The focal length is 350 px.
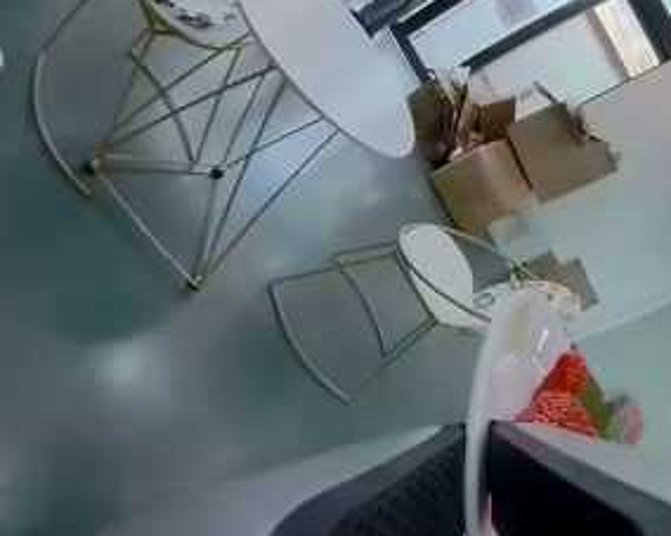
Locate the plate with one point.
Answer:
(504, 412)

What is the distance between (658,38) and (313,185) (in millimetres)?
3756

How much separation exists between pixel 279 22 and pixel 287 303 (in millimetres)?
848

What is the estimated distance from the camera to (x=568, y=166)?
2.473 meters

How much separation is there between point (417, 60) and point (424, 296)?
3.566m

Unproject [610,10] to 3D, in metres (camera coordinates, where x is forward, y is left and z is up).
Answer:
(2.329, -2.513, 2.685)

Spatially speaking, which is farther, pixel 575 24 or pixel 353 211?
pixel 575 24

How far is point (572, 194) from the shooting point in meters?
2.942

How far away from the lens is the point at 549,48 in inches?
109.91

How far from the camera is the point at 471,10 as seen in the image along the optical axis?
306.8 centimetres

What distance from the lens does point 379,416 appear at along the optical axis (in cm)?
125.6

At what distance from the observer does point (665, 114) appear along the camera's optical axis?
87.03 inches

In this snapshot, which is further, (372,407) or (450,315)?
(372,407)

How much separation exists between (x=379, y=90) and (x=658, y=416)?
5071 millimetres

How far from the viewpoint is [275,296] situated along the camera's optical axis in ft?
3.896

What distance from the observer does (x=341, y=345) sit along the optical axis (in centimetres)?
129.7

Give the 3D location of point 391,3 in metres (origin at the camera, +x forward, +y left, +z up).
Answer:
(2.536, -0.298, 2.166)

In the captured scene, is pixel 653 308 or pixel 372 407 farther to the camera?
pixel 653 308
